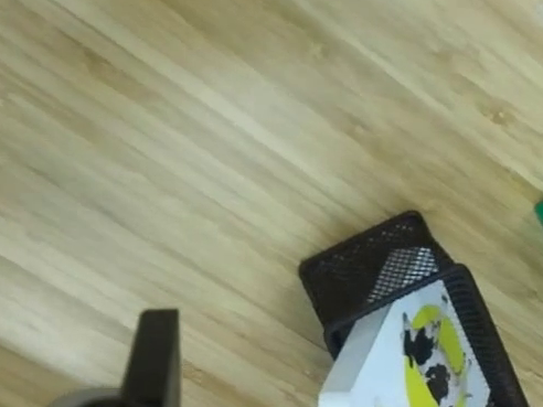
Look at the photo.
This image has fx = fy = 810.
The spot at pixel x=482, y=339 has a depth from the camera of 366 mm.
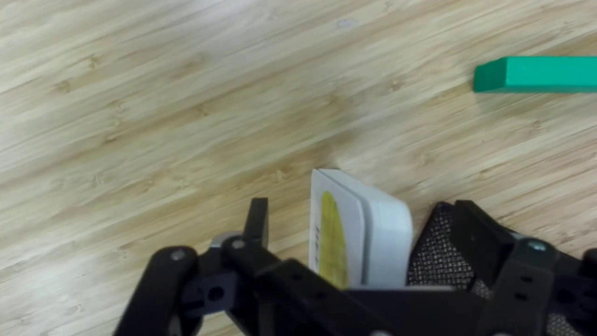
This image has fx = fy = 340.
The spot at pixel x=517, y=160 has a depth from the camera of 206 mm.
